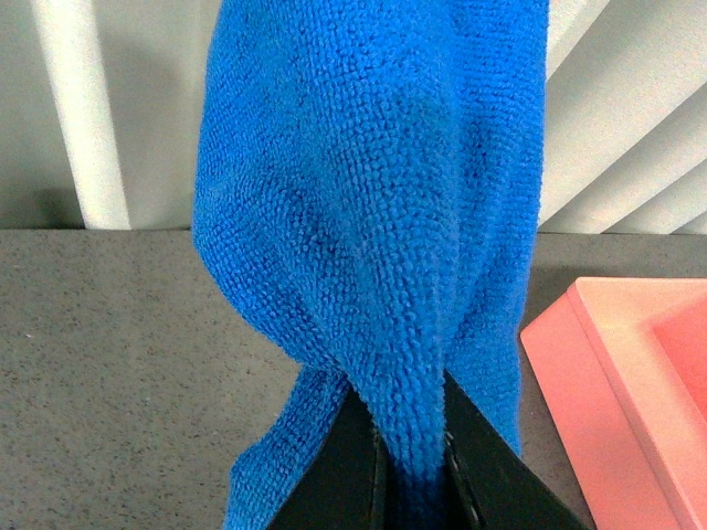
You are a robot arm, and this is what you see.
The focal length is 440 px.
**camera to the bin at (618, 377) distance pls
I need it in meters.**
Close to 0.360 m.

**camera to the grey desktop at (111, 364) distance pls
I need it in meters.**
Close to 0.339 m.

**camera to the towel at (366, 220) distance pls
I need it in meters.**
Close to 0.079 m.

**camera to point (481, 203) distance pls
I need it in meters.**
Close to 0.112 m.

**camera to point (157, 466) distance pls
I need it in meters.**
Close to 0.311 m.

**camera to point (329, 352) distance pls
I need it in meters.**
Close to 0.090 m.

